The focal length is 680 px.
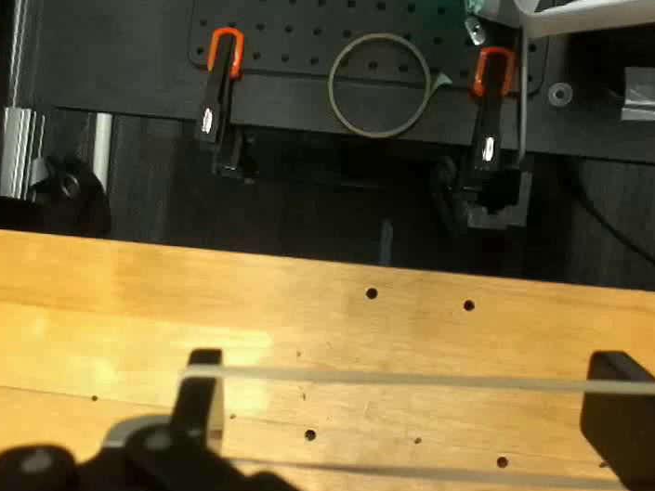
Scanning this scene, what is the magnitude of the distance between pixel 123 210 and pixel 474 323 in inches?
42.86

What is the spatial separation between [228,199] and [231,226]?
6.0 cm

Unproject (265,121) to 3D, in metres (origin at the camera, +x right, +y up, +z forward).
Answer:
(-0.055, 0.109, 0.603)

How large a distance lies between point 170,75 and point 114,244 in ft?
0.536

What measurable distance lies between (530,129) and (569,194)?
863 mm

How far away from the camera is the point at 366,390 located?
57.0 cm

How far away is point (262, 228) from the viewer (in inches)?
56.68

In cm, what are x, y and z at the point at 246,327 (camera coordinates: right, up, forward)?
(-7.0, -7.1, 58.1)

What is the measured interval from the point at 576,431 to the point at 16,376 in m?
0.486

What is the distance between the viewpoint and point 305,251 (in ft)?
4.687

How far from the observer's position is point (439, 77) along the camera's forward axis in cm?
58.2

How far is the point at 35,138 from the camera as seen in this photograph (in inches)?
58.24

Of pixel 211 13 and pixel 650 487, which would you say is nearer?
pixel 650 487

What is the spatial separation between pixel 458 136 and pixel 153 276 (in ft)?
0.940

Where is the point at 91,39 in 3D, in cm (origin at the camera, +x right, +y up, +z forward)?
(-22.1, 19.3, 63.4)

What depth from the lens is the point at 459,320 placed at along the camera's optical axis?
562mm

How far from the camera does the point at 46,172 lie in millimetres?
1451

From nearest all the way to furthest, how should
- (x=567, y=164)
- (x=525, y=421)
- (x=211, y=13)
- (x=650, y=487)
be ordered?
1. (x=650, y=487)
2. (x=525, y=421)
3. (x=211, y=13)
4. (x=567, y=164)

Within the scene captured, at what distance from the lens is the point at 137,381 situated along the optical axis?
0.590 m

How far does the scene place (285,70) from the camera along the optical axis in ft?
1.968

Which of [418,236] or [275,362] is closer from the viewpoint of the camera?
[275,362]

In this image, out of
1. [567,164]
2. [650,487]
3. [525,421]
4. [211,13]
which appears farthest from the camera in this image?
[567,164]
